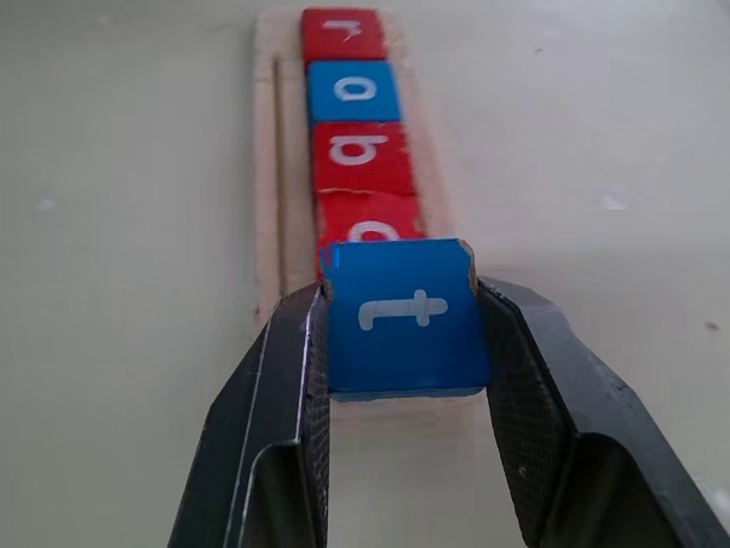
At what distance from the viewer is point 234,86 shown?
6.98 inches

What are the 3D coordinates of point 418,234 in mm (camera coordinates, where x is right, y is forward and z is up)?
(16, 142, 12)

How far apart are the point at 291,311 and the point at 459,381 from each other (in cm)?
3.3

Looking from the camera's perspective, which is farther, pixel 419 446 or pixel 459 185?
pixel 459 185

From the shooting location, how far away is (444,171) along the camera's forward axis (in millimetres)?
163

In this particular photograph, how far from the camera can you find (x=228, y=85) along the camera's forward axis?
0.581 feet

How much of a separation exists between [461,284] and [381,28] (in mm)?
140

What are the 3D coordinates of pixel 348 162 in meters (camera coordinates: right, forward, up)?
(-0.006, 0.154, 0.036)

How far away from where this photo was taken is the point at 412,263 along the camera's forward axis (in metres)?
0.099

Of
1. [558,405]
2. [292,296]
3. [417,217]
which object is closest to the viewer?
[558,405]

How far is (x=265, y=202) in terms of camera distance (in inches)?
5.89

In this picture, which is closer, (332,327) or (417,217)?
(332,327)

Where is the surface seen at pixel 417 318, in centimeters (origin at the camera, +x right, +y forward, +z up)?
(1.0, 9.4, -0.9)

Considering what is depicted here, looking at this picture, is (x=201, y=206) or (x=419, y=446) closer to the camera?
(x=419, y=446)

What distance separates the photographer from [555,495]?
63 mm

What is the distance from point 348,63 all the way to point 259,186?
2.51 inches

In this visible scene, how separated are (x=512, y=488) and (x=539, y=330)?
0.087ft

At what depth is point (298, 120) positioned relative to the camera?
0.552 ft

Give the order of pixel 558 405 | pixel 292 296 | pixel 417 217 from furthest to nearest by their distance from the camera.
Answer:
pixel 417 217, pixel 292 296, pixel 558 405

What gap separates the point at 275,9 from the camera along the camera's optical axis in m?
0.200

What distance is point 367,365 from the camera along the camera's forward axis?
0.298ft

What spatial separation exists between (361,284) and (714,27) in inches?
8.99

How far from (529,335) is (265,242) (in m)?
0.092
